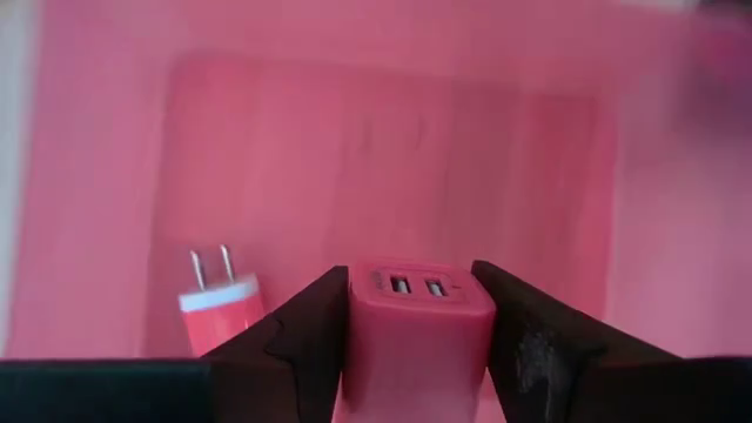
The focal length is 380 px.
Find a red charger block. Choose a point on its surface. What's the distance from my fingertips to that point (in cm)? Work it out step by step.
Where the fingertips would meet: pixel (413, 281), depth ≈ 11.0 cm
Red charger block: pixel (414, 335), depth ≈ 8.0 cm
Forward = object depth - fingertip depth = 8.0 - 11.0 = -3.0 cm
Right of the fingertips ≈ -0.3 cm
Down from the fingertips ≈ 0.6 cm
Total distance = sqrt(forward^2 + right^2 + down^2) = sqrt((-3.0)^2 + (-0.3)^2 + 0.6^2) = 3.1 cm
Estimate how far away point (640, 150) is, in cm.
20.1
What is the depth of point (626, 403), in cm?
4.8
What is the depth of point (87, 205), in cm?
16.6
